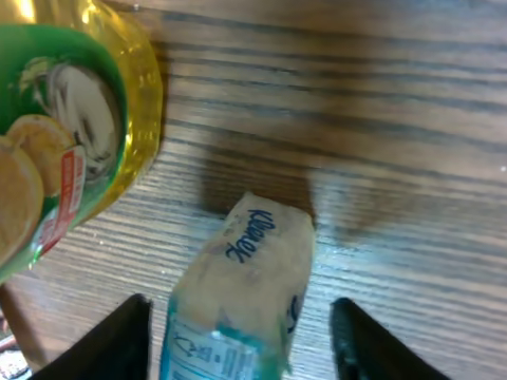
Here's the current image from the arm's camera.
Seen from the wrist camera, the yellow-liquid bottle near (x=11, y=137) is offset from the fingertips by 3.8cm to the left.
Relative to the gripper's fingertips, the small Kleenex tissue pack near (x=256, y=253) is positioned 0.2cm to the right, 2.1cm up and 0.1cm back.
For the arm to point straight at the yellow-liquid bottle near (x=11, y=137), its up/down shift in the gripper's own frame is 5.6cm up.
